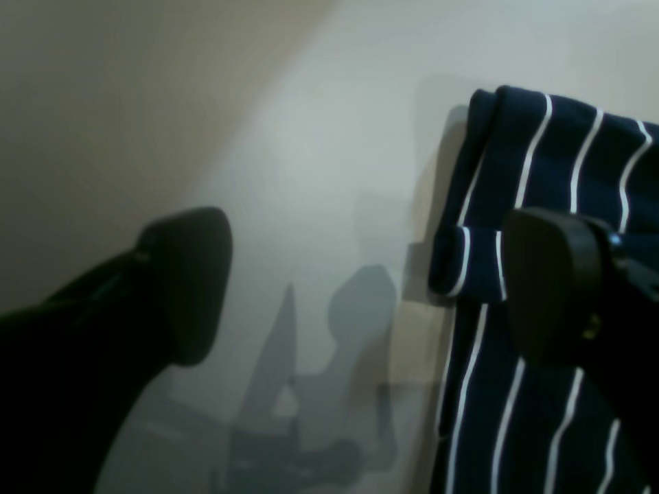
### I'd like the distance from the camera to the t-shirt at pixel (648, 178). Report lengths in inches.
7 in

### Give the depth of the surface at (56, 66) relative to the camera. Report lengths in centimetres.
20 cm

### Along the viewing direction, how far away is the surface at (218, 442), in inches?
7 in

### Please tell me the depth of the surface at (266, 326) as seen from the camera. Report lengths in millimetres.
185 mm

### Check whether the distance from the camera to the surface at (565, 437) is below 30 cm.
Yes

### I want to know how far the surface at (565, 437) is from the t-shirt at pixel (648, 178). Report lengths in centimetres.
13 cm

